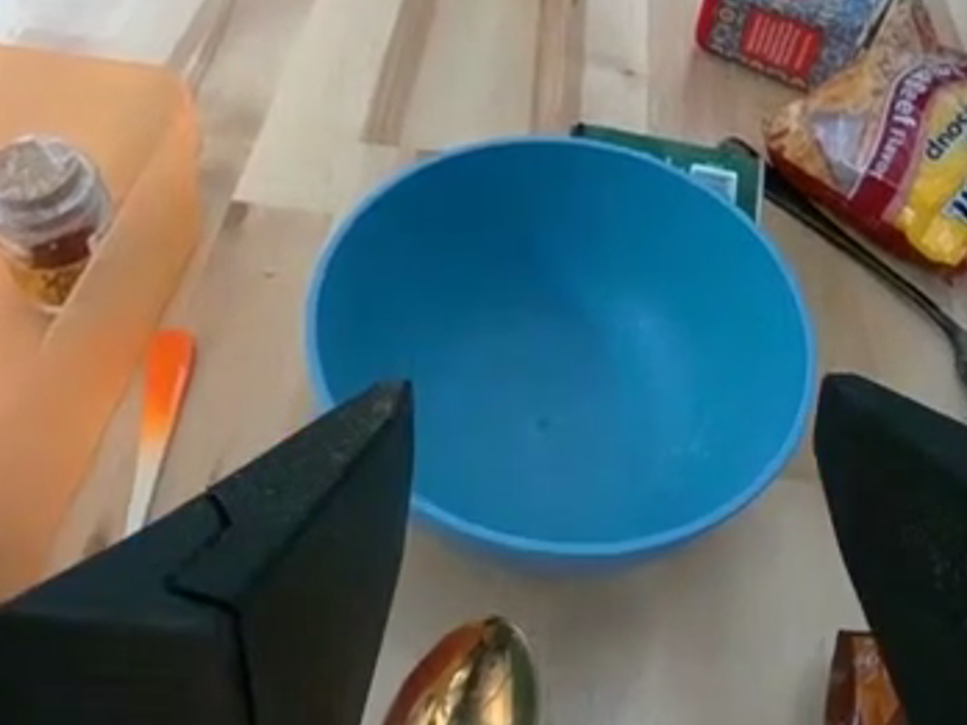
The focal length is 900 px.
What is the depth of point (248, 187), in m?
0.381
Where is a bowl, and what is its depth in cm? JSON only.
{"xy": [557, 348], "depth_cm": 33.0}
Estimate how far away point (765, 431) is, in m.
0.258
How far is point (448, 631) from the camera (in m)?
0.271
